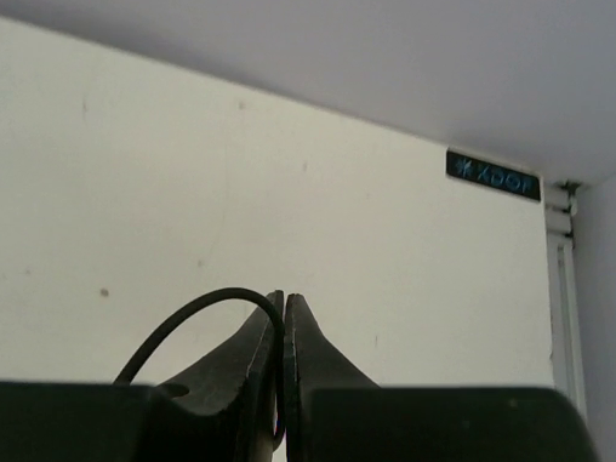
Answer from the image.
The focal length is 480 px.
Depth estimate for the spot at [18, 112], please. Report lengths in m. Estimated at 0.382 metres.
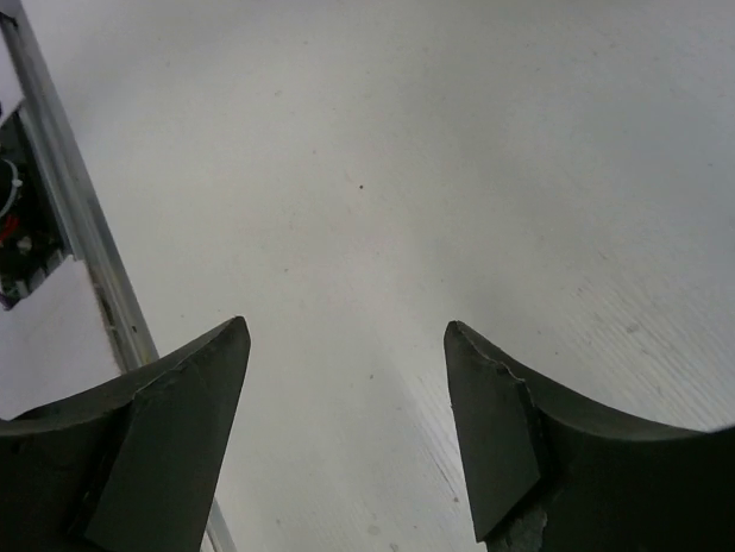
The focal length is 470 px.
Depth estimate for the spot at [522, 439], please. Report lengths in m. Estimated at 0.081 metres.
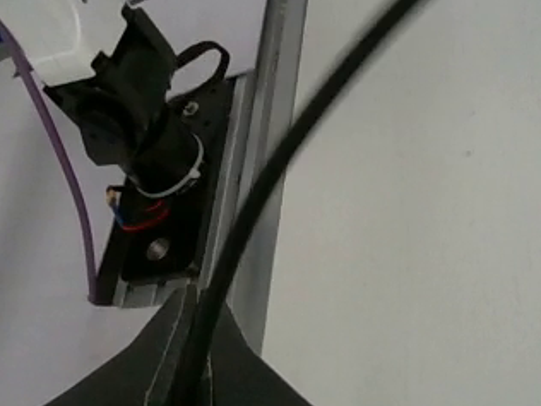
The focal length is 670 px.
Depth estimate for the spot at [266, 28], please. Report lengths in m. Estimated at 0.643 metres.
